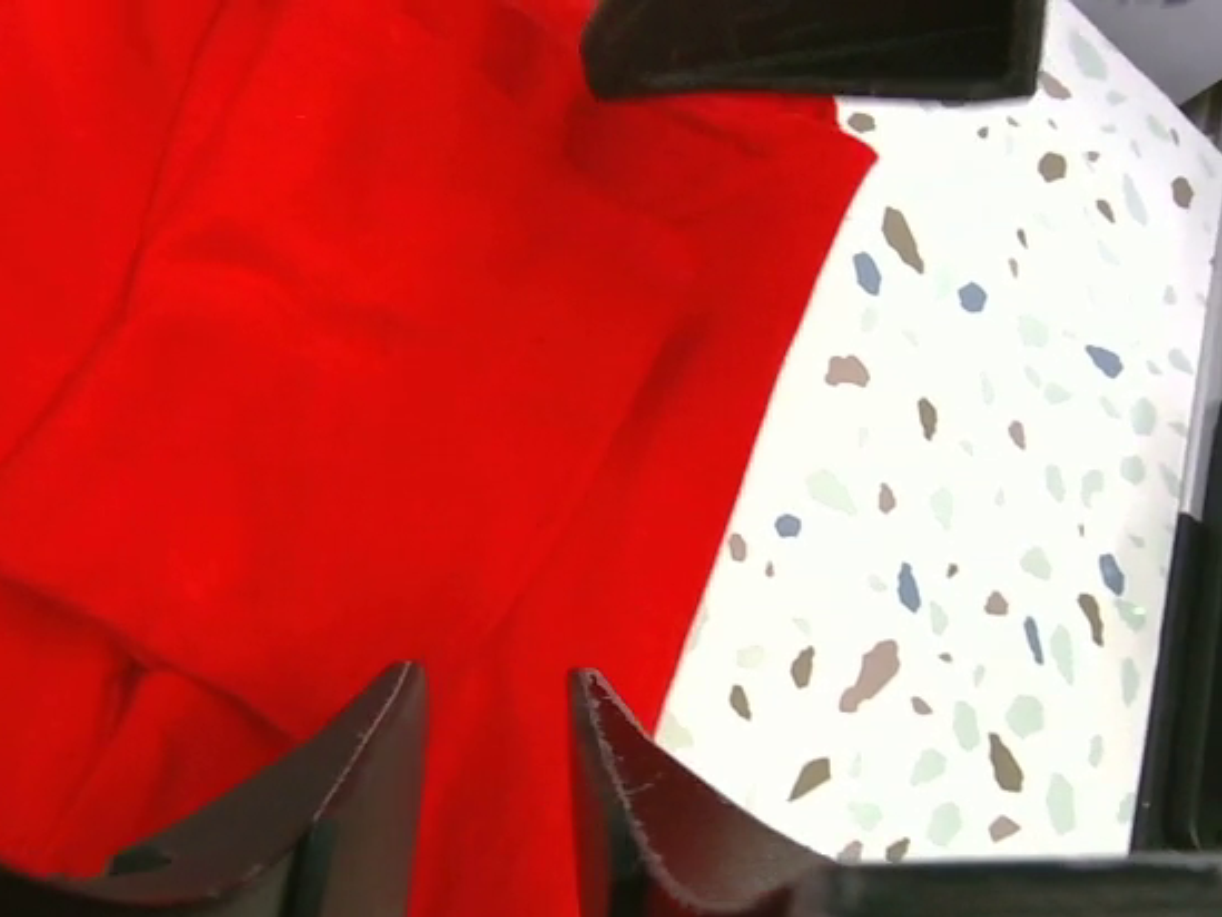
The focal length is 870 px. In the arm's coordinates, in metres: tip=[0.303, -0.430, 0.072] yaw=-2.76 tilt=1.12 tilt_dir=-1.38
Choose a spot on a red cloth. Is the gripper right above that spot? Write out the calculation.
Red cloth: at (277, 350)
Where the gripper would land: (415, 702)
Error right in the picture ≈ -0.036 m
Error up in the picture ≈ 0.077 m
Picture right, in the arm's axes = (cos(yaw), sin(yaw)) = (cos(-2.76), sin(-2.76)) = (-0.928, -0.372)
Picture up, in the arm's axes = (-sin(yaw), cos(yaw)) = (0.372, -0.928)
Move = error right · picture right + error up · picture up = -0.036 · (-0.928, -0.372) + 0.077 · (0.372, -0.928) = (0.062, -0.058) m
Target = tip + move = (0.303, -0.430) + (0.062, -0.058) = (0.365, -0.488) m
Length of the move = √(0.062² + (-0.058)²) = 0.085 m
Lined up (within 0.02 m)? 0.085 ≥ 0.02, so no
